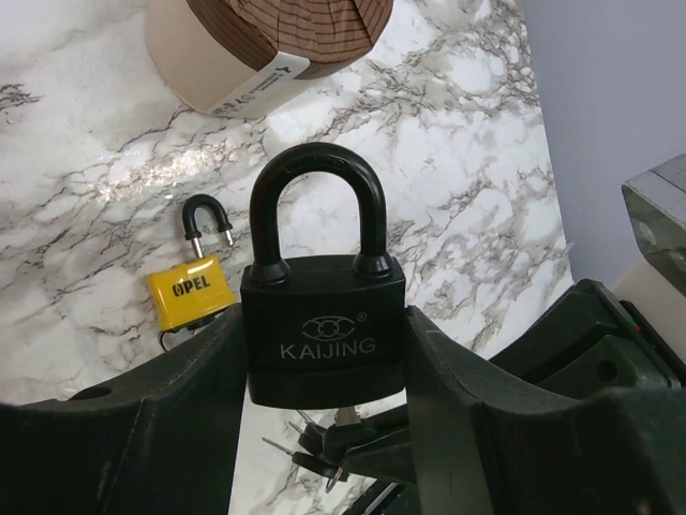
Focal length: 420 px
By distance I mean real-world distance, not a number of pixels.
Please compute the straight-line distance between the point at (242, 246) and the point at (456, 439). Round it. Approximately 26 centimetres.
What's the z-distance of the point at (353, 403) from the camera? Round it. It's 14 centimetres away.
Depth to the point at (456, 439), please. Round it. I'd estimate 7 centimetres.
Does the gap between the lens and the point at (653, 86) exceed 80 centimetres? no
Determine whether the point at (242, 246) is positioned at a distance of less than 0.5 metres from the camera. yes
